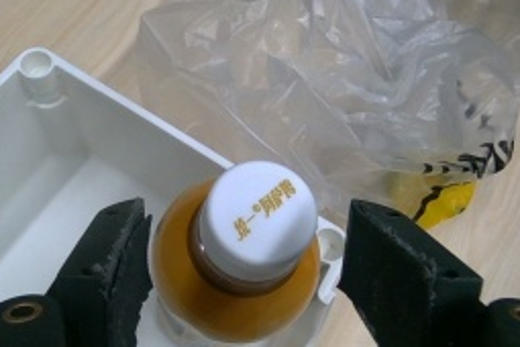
Before I pick it up, is the white cap wider than 50mm? Write 1 for yes and 0 for no.
=> 0
Seen from the camera, which is farther off, the bottle or the plastic bag?
=> The plastic bag.
Report the depth value at the white cap.
=> 112mm.
